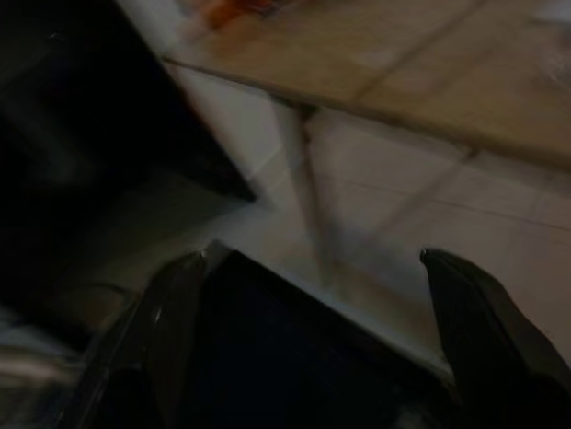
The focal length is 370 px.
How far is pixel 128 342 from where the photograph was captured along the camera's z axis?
70 mm

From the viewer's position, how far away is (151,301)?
0.08 m

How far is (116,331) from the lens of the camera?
72mm

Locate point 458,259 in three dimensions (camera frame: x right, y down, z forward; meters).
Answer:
(0.044, 0.011, 0.093)

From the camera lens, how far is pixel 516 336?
70 mm

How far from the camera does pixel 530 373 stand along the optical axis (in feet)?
0.21

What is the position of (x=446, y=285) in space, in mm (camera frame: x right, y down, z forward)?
(41, 18, 94)

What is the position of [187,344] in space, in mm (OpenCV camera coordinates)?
(-25, 33, 94)

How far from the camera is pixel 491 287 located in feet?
0.27

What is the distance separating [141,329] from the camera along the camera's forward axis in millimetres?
73

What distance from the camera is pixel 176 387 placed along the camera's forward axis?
0.272 ft

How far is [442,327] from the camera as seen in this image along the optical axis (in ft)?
0.31

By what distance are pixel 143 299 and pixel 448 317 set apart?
0.07m
